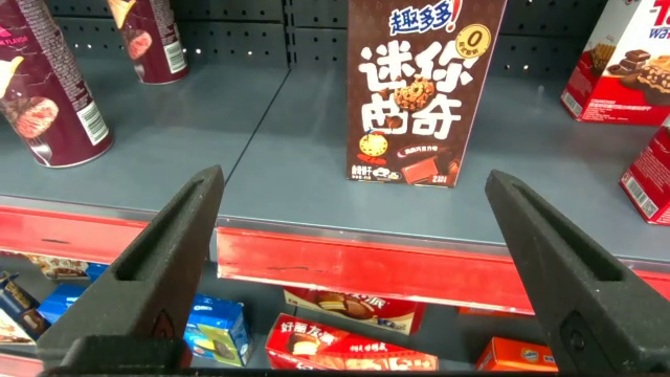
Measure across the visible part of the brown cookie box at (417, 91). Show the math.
Physical size ≈ 8.3 cm
Edges: (348, 90), (480, 93)
Size in pixels = √((480 − 348)² + (93 − 90)²) = 132 px
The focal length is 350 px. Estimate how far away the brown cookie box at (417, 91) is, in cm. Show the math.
Distance from the camera = focal length × physical size / size in pixels = 350 × 8.3 / 132 = 22.0 cm
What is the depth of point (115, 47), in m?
0.48
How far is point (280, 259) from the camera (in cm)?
24.5
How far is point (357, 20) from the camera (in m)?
0.20
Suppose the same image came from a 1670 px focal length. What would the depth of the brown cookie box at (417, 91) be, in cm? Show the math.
Distance from the camera = focal length × physical size / size in pixels = 1670 × 8.3 / 132 = 105.0 cm
